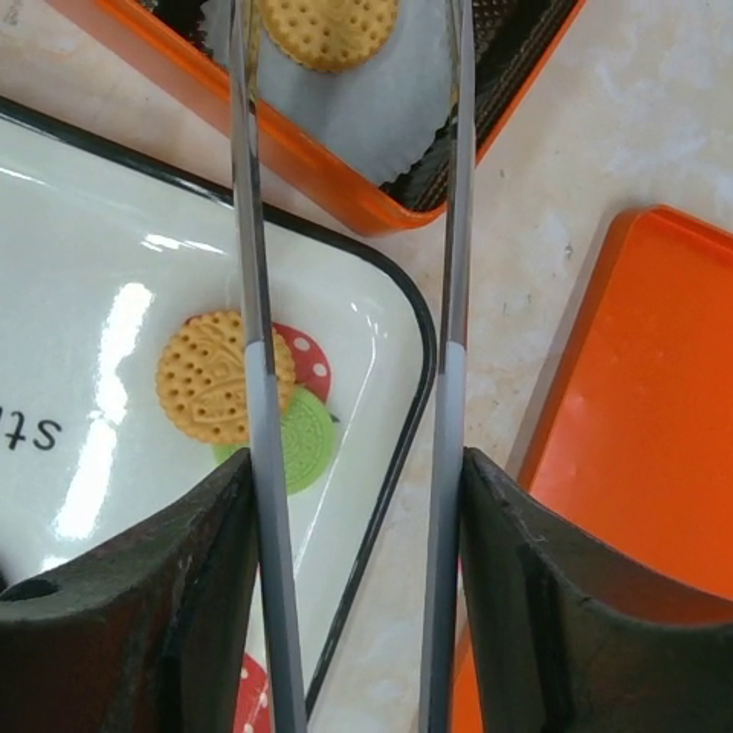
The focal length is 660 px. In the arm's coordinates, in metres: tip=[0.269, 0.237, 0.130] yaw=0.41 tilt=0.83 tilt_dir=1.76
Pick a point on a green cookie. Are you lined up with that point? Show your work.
Green cookie: pixel (304, 420)
Where the gripper would land if it went straight down: (302, 407)
Offset right in the image ≈ 0.001 m
Offset up in the image ≈ -0.005 m
Image right, in the arm's axes = (cos(yaw), sin(yaw)) = (cos(0.41), sin(0.41)) = (0.917, 0.399)
Image up, in the arm's axes = (-sin(yaw), cos(yaw)) = (-0.399, 0.917)
Move = offset right × image right + offset up × image up = 0.001 × (0.917, 0.399) + (-0.005) × (-0.399, 0.917) = (0.003, -0.004) m
Target = tip + move = (0.269, 0.237) + (0.003, -0.004) = (0.272, 0.233) m
Distance to move = √(0.003² + (-0.004)²) = 0.005 m
Lined up (within 0.02 m)? 0.005 < 0.02, so yes
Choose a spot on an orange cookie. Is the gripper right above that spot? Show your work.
Orange cookie: pixel (327, 31)
Where the gripper would land if it went straight down: (302, 407)
Offset right in the image ≈ 0.007 m
Offset up in the image ≈ 0.133 m
Image right, in the arm's axes = (cos(yaw), sin(yaw)) = (cos(0.41), sin(0.41)) = (0.917, 0.399)
Image up, in the arm's axes = (-sin(yaw), cos(yaw)) = (-0.399, 0.917)
Move = offset right × image right + offset up × image up = 0.007 × (0.917, 0.399) + 0.133 × (-0.399, 0.917) = (-0.047, 0.125) m
Target = tip + move = (0.269, 0.237) + (-0.047, 0.125) = (0.222, 0.362) m
Distance to move = √((-0.047)² + 0.125²) = 0.134 m
Lined up (within 0.02 m)? 0.134 ≥ 0.02, so no
